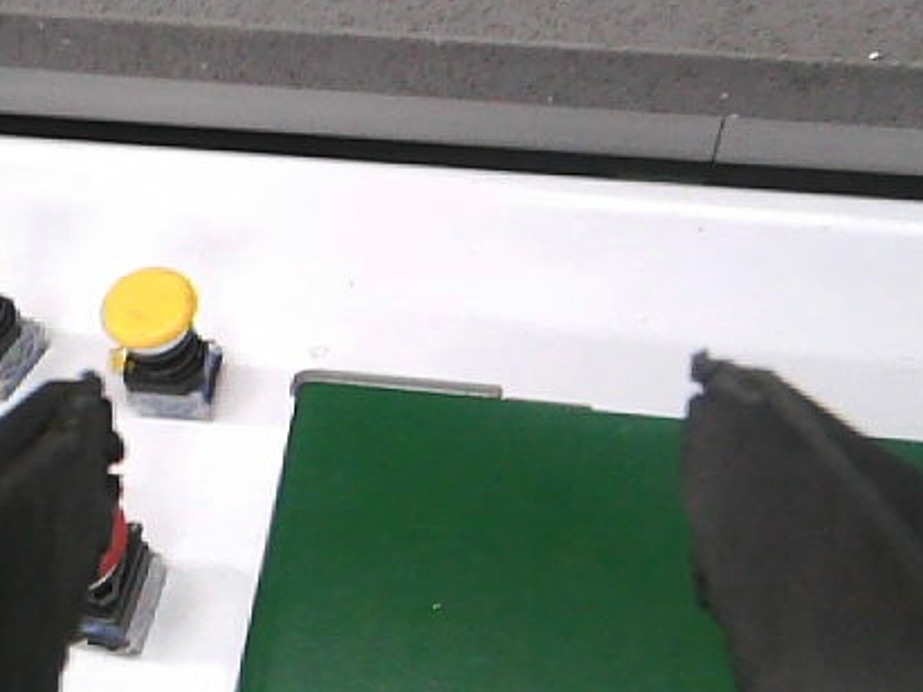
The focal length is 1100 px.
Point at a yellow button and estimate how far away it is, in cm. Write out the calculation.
Pixel: (151, 306)
Opposite edges: (104, 308), (196, 308)
Size in the image = 196 - 104 = 92 px
Physical size ≈ 3.7 cm
Distance = focal length × physical size / size in the image = 1100 × 3.7 / 92 = 44.2 cm
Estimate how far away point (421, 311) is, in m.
0.516
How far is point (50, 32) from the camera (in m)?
0.530
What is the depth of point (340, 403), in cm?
41.2
